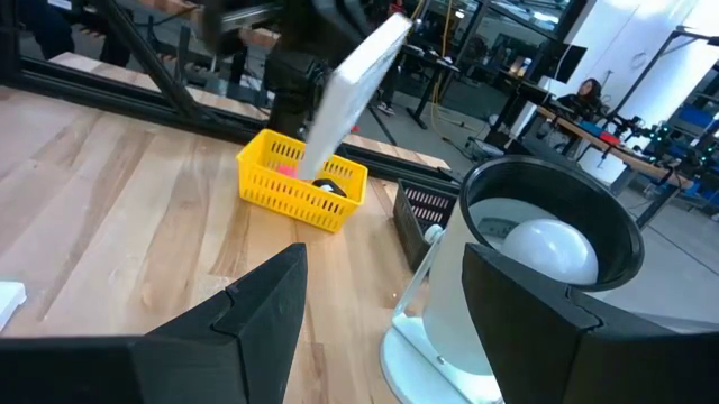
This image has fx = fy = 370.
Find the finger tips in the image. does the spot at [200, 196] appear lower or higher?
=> Higher.
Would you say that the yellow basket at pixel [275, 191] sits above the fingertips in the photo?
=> Yes.
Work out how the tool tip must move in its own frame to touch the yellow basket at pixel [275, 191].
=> 0.105 m left; 0.082 m down; 0.301 m forward.
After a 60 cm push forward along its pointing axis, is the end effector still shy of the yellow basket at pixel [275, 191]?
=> No.
